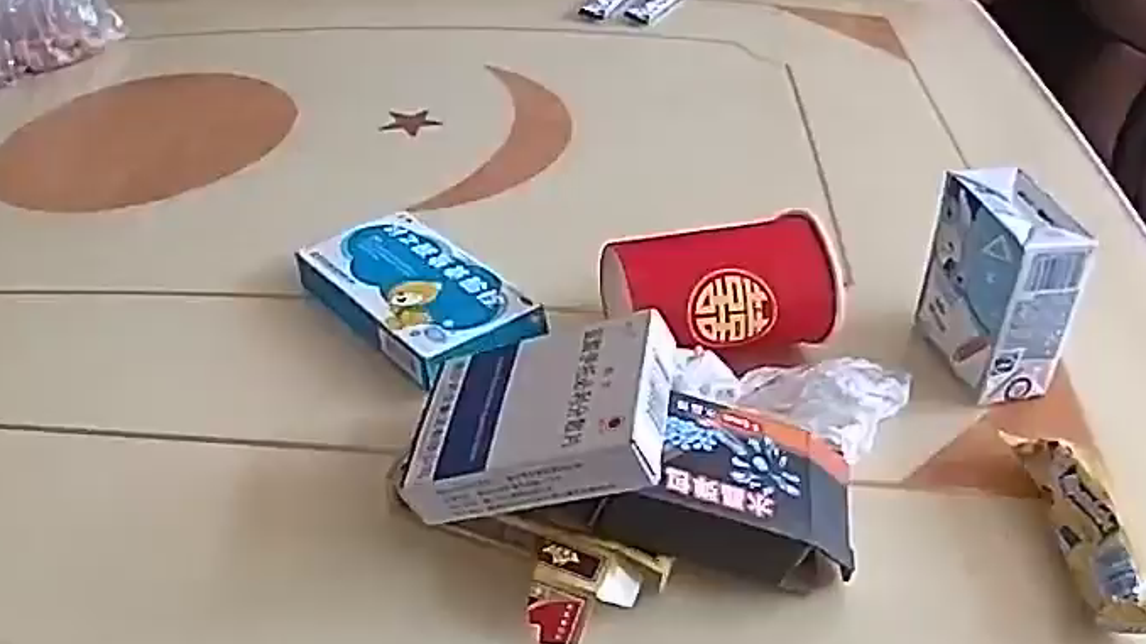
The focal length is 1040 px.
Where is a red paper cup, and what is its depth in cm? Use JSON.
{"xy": [761, 286], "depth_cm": 40.0}
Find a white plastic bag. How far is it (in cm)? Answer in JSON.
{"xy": [0, 10], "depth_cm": 67.0}
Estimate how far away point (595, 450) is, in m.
0.306
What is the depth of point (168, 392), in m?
0.428
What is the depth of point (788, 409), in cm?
40.1
